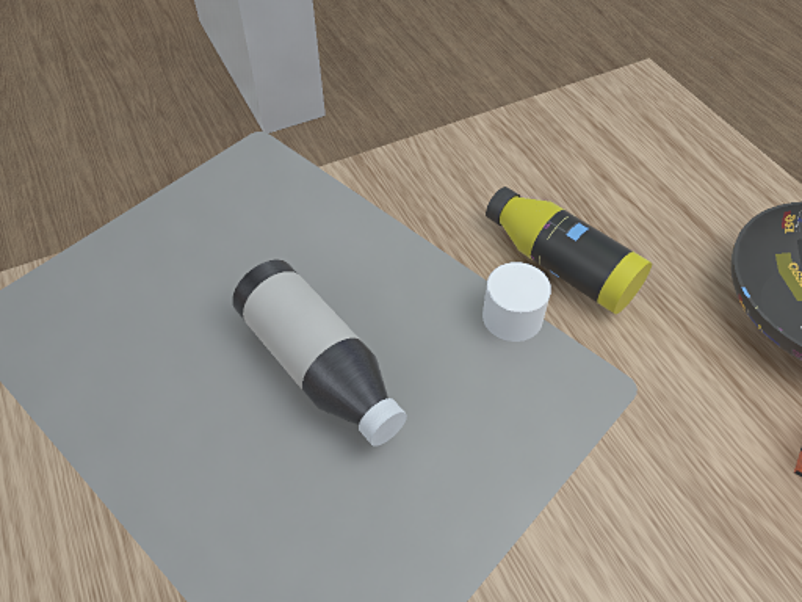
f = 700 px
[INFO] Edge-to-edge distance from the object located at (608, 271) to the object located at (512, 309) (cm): 2.2 centimeters
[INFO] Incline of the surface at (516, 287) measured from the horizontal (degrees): 0 degrees
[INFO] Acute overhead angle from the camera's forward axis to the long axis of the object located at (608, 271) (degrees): 46 degrees
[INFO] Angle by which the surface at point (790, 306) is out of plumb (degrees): 90 degrees
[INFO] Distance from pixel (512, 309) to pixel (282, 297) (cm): 16.2 centimeters
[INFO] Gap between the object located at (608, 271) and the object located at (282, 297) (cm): 15.6 centimeters
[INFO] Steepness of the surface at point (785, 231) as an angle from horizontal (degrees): 51 degrees
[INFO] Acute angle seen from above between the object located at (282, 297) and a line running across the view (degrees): 51 degrees
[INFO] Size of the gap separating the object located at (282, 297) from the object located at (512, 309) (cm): 9.3 centimeters
